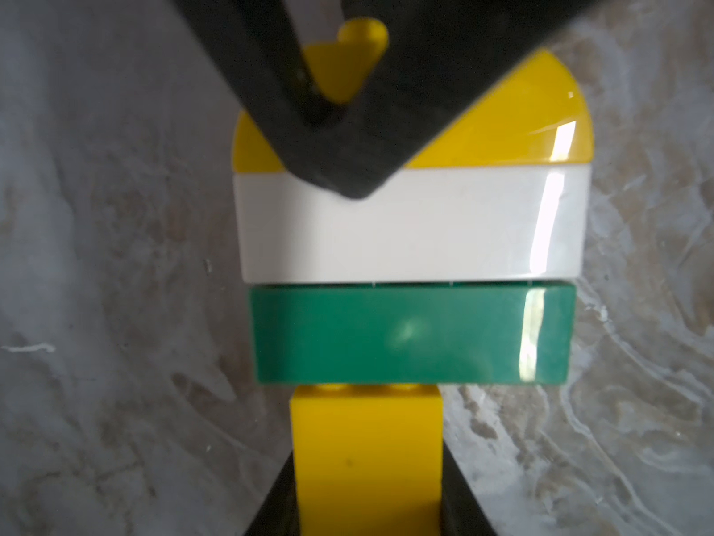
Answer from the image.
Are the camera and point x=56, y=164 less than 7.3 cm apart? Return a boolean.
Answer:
False
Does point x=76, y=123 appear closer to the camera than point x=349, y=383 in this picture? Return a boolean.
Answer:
False
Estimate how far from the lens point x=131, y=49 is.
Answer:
8.5 cm.
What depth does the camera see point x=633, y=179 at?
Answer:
8.0 cm.
